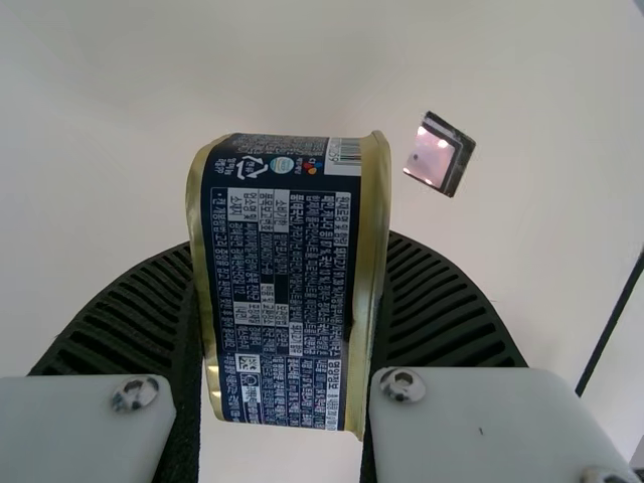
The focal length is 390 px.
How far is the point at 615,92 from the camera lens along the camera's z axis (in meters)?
0.397

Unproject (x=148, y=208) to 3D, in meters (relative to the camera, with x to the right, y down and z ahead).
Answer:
(-0.100, -0.015, 0.225)

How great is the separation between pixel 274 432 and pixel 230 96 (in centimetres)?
24.9

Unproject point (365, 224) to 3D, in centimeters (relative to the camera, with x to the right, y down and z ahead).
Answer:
(1.0, -0.2, 9.3)

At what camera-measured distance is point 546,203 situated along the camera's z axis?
1.283 ft

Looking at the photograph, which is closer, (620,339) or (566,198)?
(566,198)

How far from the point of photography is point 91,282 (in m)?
0.220

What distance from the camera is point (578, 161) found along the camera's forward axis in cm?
39.7

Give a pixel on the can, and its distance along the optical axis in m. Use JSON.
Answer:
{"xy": [277, 292], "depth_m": 0.100}

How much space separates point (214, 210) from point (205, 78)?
0.157 m

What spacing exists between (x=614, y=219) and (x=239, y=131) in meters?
0.453

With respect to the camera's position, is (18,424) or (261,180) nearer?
(18,424)

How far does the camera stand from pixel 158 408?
0.065 meters

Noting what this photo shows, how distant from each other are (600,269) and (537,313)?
0.114 metres

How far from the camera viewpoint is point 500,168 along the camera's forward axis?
1.141ft

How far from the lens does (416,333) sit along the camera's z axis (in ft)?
0.282

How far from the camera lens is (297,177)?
0.093 metres

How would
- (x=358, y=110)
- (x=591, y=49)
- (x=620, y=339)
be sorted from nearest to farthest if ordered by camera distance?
(x=358, y=110) → (x=591, y=49) → (x=620, y=339)
